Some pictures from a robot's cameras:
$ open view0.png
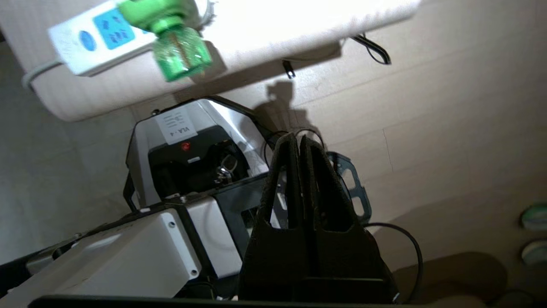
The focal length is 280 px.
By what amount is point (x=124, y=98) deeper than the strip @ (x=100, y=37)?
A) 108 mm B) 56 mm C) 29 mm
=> B
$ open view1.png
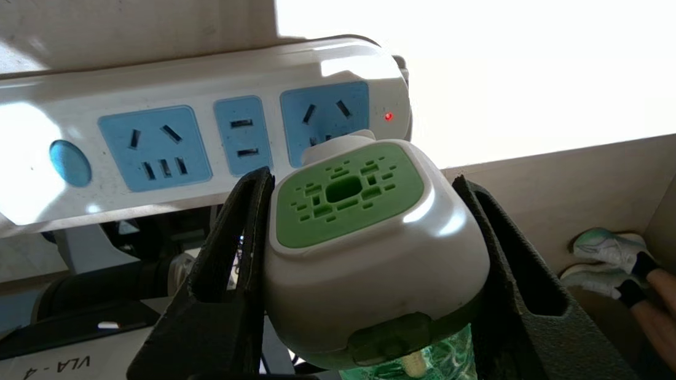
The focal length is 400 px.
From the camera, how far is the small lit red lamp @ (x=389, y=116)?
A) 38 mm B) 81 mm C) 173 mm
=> C
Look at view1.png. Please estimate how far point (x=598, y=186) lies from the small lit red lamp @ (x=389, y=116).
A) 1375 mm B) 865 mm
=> A
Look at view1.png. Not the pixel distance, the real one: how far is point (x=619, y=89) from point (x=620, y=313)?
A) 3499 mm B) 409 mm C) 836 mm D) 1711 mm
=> D
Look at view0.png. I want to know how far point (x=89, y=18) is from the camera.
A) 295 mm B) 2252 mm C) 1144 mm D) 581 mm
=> A
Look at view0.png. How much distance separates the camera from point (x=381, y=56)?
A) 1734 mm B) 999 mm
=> B
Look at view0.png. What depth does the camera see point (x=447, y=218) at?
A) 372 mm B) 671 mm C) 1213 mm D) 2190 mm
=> C
